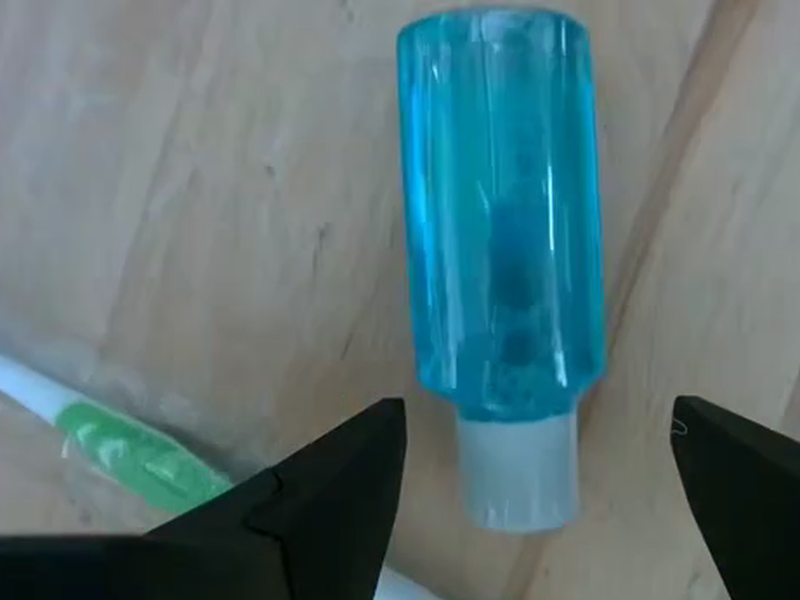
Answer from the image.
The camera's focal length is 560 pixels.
What's the white cap at [519, 465]'s width, in centimeters? Roughly is fine. Use a full sentence.
To grasp the white cap at [519, 465], the gripper must open about 2 cm.
Camera-to-white cap at [519, 465] range, in centimeters? Roughly is fine. Use a full sentence.
From the look of it, the white cap at [519, 465] is 10 cm from the camera.
Looking at this photo, what's the depth of the toothbrush at [137, 453], in centimeters? Roughly is fine. Use a full sentence.
The distance from the camera to the toothbrush at [137, 453] is 11 cm.
Estimate the distance that separates the white cap at [519, 465] and the toothbrush at [137, 453]. Answer in centimeters. Roughly is fine. Use a full sentence.
The real-world distance between the white cap at [519, 465] and the toothbrush at [137, 453] is approximately 7 cm.
